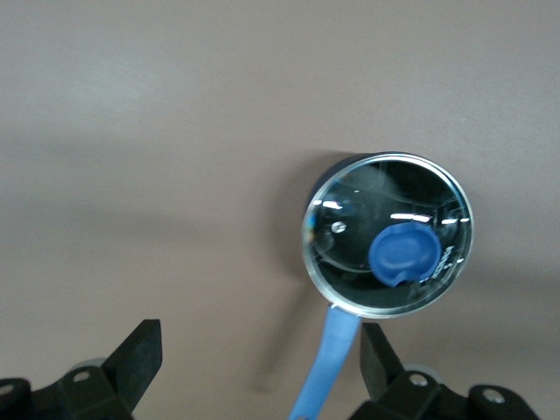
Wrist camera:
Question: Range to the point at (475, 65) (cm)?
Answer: 38.3 cm

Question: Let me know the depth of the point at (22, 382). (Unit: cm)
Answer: 10.9 cm

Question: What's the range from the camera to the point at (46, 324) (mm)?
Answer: 459 mm

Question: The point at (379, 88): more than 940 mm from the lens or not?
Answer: No

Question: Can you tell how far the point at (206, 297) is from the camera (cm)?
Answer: 44.8 cm

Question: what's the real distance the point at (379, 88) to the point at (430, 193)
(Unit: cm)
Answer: 13.4 cm

